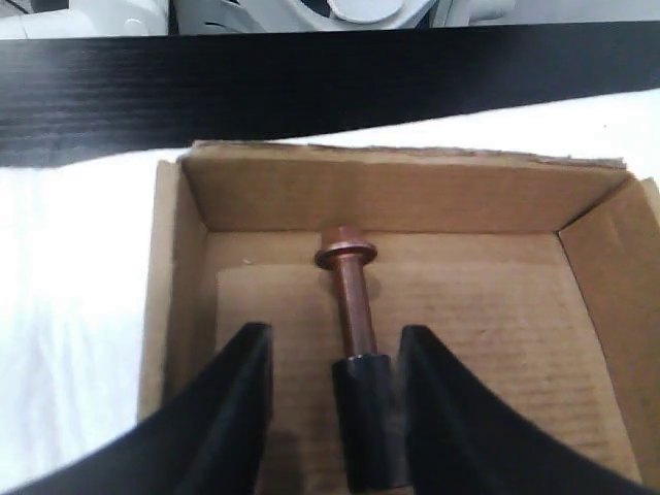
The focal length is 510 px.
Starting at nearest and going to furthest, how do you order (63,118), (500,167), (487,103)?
(500,167) → (63,118) → (487,103)

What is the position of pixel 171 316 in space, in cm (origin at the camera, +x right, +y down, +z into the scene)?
(-3.8, 2.1, 12.1)

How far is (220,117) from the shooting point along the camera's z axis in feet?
0.65

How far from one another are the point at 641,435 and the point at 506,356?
0.04 m

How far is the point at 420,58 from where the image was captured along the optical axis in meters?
0.23

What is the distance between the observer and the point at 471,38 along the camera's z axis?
9.79 inches

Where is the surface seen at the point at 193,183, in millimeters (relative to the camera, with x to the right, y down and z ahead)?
(-39, -12, 145)

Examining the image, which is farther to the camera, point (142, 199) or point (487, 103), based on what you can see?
point (487, 103)

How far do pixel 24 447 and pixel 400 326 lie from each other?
111 millimetres

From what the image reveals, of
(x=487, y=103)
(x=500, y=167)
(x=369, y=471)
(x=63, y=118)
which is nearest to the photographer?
(x=369, y=471)

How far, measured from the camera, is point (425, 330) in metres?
0.11

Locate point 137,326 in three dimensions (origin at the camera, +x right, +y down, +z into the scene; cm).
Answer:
(-5.7, 3.0, 15.2)

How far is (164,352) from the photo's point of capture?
0.374 ft

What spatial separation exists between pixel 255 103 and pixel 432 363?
0.14 metres

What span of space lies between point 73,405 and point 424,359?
3.91 inches

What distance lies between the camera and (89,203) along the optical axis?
16.9 cm

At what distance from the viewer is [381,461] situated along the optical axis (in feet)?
0.44

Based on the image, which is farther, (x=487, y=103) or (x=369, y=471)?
(x=487, y=103)

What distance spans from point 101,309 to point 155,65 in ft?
0.34

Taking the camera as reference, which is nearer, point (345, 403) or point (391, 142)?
point (345, 403)

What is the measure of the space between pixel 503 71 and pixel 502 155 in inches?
3.98

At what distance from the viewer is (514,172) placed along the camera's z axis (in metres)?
0.16

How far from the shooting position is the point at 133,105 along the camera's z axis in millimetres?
192
